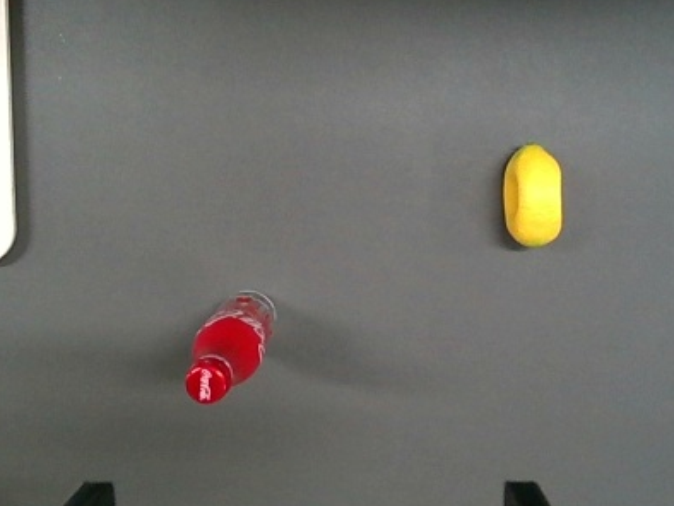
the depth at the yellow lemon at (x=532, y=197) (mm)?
~545 millimetres

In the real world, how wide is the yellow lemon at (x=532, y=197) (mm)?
~53 millimetres

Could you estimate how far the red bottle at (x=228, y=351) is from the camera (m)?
~0.455 metres

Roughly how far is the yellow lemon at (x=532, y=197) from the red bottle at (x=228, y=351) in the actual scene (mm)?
~278 millimetres

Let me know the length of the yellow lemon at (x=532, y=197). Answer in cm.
~8.8 centimetres

